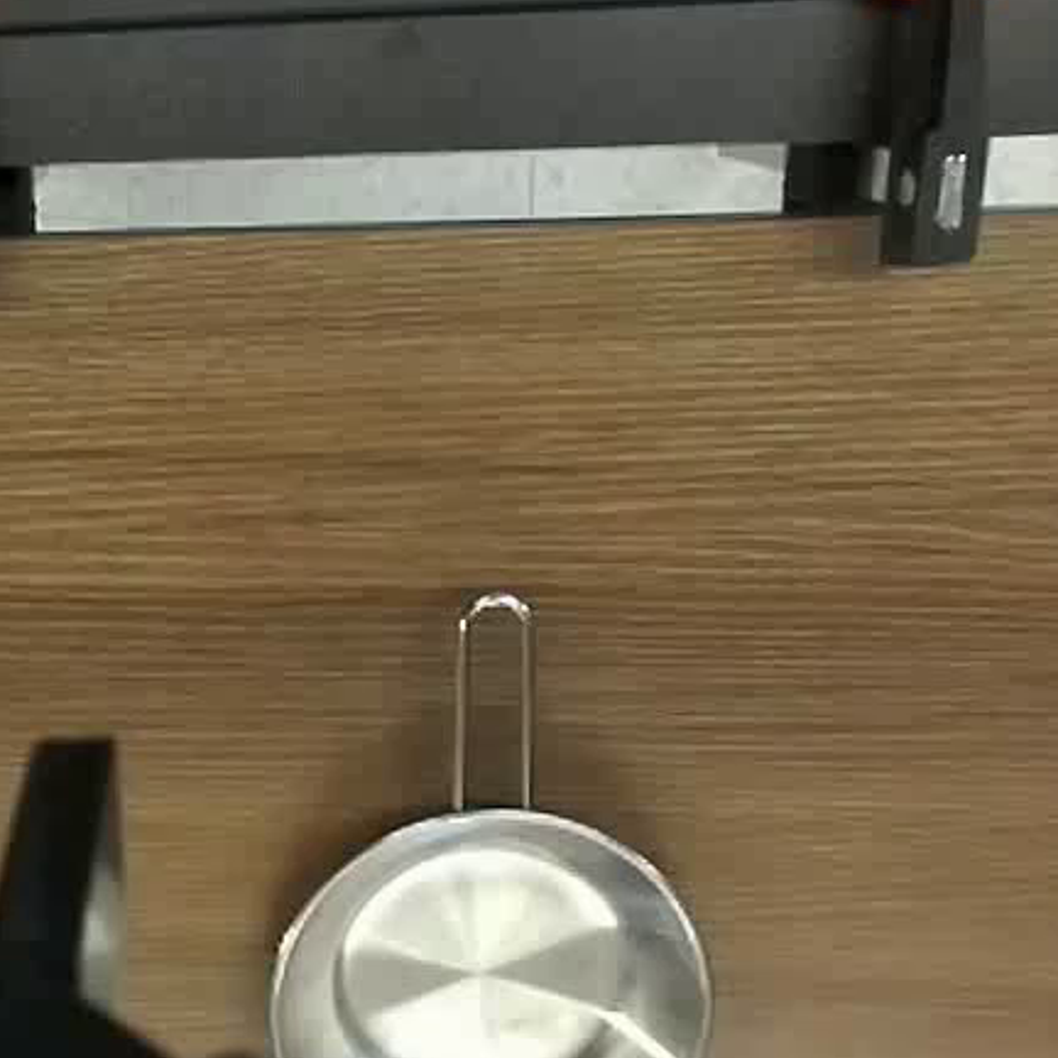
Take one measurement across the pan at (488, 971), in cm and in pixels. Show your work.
Real span ≈ 11.9 cm
Edges: (379, 836), (712, 1014)
Span in pixels = sqrt((712 - 379)^2 + (1014 - 836)^2) = 378 px
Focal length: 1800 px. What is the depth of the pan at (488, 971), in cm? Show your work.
Depth = focal length * real span / span in pixels = 1800 * 11.9 / 378 = 56.7 cm
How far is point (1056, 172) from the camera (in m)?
0.833
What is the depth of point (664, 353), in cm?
50.7
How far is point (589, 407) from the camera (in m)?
0.513
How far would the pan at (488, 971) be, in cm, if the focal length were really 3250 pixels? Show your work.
Depth = focal length * real span / span in pixels = 3250 * 11.9 / 378 = 102.3 cm
